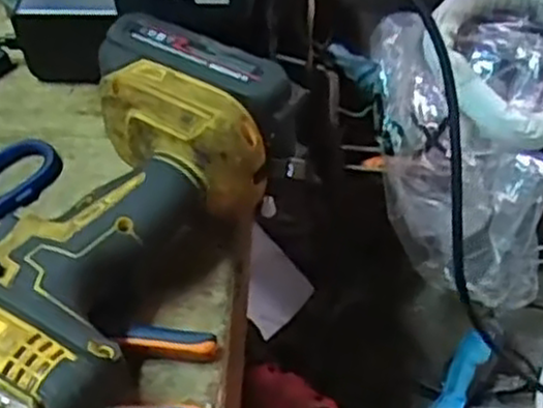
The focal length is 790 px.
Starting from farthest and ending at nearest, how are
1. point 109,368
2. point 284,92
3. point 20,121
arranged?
point 20,121
point 284,92
point 109,368

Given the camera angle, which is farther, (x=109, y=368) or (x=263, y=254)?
(x=263, y=254)

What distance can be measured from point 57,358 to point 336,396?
16.64 inches

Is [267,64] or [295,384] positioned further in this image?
[295,384]

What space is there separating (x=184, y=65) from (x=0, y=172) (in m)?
0.133

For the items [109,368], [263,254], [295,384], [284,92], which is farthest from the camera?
[263,254]

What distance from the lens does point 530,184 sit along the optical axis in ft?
2.230

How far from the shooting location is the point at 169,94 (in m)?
0.381

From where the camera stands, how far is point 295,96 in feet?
1.287

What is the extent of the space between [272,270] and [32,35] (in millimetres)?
340

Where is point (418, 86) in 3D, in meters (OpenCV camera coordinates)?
(0.130, -0.105, 0.715)

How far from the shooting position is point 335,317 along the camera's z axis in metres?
0.728

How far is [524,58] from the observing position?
735mm

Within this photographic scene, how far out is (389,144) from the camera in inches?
26.28

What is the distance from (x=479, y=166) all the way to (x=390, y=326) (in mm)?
167

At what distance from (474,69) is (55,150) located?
1.412ft

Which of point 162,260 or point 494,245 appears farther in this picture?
point 494,245

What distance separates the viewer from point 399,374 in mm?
702

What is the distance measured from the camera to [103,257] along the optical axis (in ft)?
1.165

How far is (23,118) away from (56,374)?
0.228 metres

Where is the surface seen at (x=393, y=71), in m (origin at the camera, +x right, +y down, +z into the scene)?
(0.106, -0.115, 0.698)

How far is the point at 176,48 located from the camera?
40.6 centimetres

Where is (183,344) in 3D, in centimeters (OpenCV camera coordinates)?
(-4.1, 6.6, 36.6)
